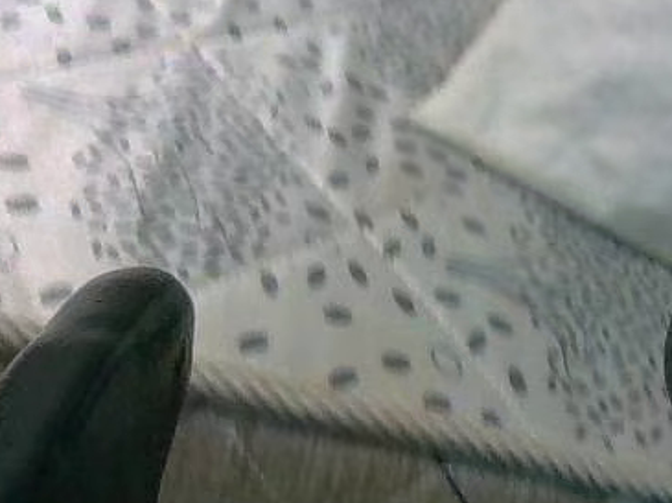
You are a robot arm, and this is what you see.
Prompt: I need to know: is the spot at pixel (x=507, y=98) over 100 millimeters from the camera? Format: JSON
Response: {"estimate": true}

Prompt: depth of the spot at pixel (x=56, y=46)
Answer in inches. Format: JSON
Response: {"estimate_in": 10}

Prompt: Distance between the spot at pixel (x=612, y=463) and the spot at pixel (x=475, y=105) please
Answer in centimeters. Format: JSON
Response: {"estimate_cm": 14}

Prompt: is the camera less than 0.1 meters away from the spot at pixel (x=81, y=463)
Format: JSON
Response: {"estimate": true}

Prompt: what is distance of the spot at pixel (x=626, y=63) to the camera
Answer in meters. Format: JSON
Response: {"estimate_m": 0.26}

